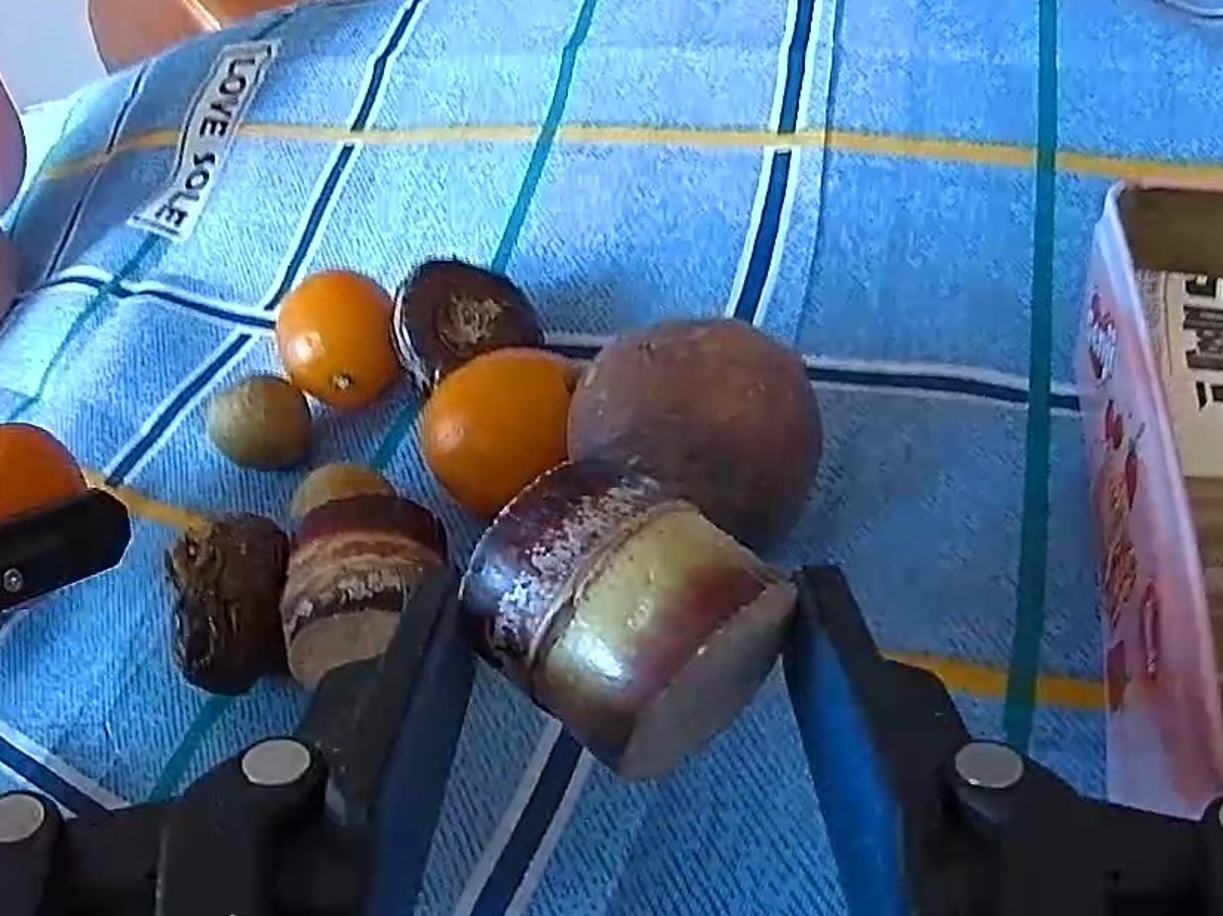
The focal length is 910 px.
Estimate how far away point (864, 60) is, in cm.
26.3
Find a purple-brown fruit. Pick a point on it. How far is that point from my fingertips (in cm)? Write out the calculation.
Where the fingertips would meet: pixel (630, 603), depth ≈ 12.9 cm
Purple-brown fruit: pixel (706, 405), depth ≈ 16.2 cm
Forward = object depth - fingertip depth = 16.2 - 12.9 = 3.3 cm
Right of the fingertips ≈ 1.4 cm
Down from the fingertips ≈ -2.7 cm
Distance = √(forward² + right² + down²) = √(3.3² + 1.4² + (-2.7)²) = 4.5 cm
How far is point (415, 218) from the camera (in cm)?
29.0
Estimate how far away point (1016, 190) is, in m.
0.237
